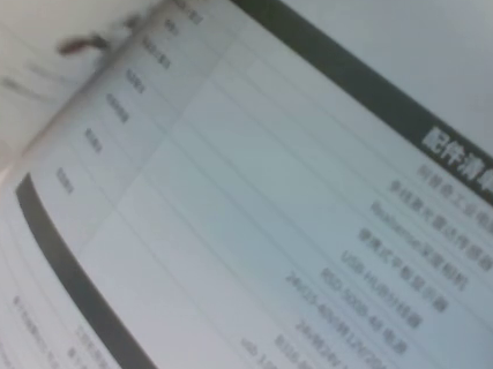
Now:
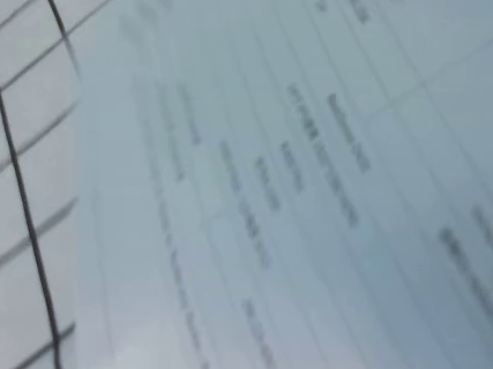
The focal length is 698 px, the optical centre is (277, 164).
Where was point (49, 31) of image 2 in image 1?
out of view
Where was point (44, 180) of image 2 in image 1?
out of view
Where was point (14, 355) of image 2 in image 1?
out of view
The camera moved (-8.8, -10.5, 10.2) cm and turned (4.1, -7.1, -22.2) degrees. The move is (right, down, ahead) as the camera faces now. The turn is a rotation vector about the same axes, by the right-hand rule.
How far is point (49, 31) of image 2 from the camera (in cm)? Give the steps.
Same point in image 1: out of view, so can't triangulate
Depth ≈ 36.1 cm
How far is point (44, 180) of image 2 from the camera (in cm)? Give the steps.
Same point in image 1: out of view, so can't triangulate
Depth ≈ 29.4 cm
